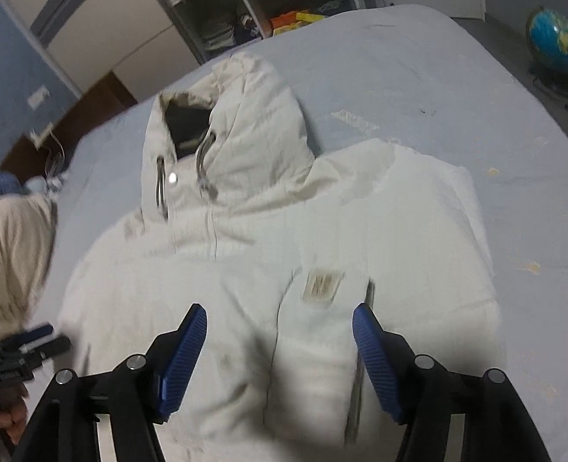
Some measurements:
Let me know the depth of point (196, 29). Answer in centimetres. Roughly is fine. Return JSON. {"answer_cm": 119}
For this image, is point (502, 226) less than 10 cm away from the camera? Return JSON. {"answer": false}
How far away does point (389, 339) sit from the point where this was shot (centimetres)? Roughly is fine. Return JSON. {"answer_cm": 9}
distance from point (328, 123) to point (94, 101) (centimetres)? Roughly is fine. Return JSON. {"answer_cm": 111}
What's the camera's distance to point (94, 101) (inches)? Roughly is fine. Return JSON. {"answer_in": 34}
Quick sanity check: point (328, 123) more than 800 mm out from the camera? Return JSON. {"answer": false}
